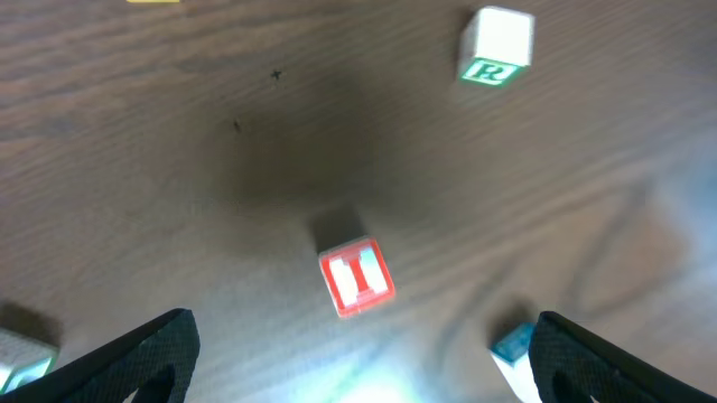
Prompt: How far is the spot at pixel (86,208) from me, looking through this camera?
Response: About 189 mm from the camera.

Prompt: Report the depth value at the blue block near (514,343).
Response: 200 mm, roughly.

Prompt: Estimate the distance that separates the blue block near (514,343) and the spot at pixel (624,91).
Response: approx 176 mm

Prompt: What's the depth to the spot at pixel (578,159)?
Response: I'd estimate 225 mm.

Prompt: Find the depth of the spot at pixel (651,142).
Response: Somewhere near 232 mm.

